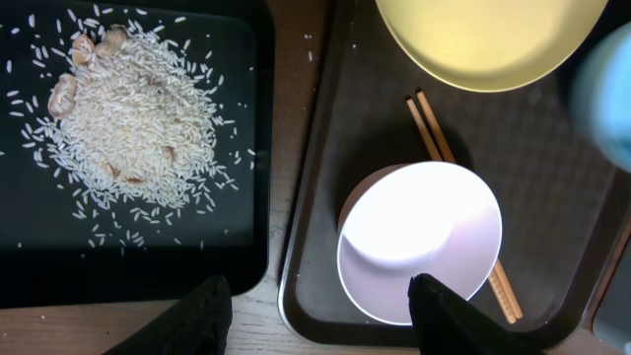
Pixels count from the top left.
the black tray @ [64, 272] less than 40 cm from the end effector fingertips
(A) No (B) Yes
(B) Yes
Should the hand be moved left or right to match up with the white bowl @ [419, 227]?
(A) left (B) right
(B) right
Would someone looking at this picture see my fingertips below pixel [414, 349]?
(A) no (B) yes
(A) no
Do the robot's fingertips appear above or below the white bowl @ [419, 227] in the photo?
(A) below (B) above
(A) below
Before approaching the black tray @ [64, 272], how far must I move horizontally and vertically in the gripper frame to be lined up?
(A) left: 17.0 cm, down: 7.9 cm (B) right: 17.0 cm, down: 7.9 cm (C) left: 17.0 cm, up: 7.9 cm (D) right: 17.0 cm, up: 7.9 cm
(A) left: 17.0 cm, down: 7.9 cm
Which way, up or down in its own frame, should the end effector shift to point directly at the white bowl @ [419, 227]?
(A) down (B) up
(A) down
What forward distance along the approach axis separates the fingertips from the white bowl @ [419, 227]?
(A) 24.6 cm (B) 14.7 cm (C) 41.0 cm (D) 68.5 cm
(B) 14.7 cm
